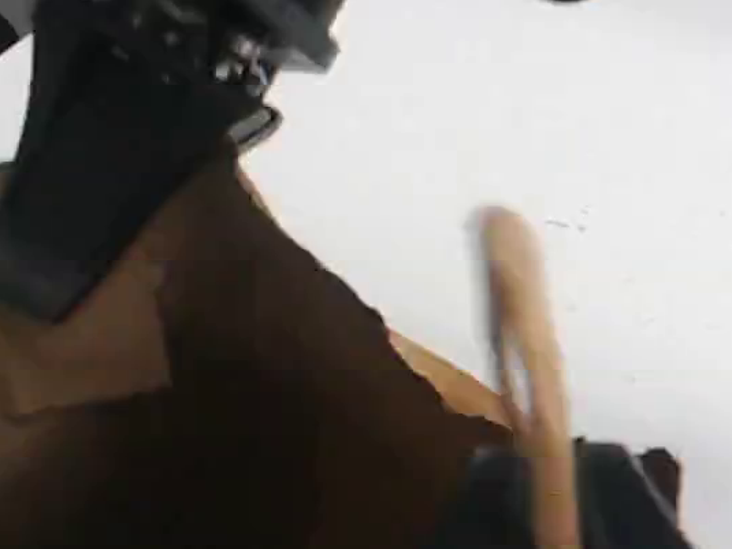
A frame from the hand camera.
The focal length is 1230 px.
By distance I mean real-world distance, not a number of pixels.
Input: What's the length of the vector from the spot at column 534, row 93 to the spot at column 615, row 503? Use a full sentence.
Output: Taking depth into account, the spot at column 534, row 93 and the spot at column 615, row 503 are 61.0 centimeters apart.
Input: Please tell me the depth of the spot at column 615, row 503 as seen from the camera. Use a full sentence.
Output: The distance between the lens and the spot at column 615, row 503 is 10.2 centimeters.
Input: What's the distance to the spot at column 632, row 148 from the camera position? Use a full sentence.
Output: The scene depth at the spot at column 632, row 148 is 66.3 centimeters.
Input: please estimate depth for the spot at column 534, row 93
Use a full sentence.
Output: The image puts the spot at column 534, row 93 at a depth of 69.5 centimeters.
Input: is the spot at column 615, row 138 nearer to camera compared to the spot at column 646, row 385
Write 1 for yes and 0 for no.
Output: 0
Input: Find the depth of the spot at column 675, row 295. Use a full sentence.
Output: In camera coordinates, the spot at column 675, row 295 has a depth of 59.4 centimeters.
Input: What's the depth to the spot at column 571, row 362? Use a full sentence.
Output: From the look of it, the spot at column 571, row 362 is 57.1 centimeters from the camera.
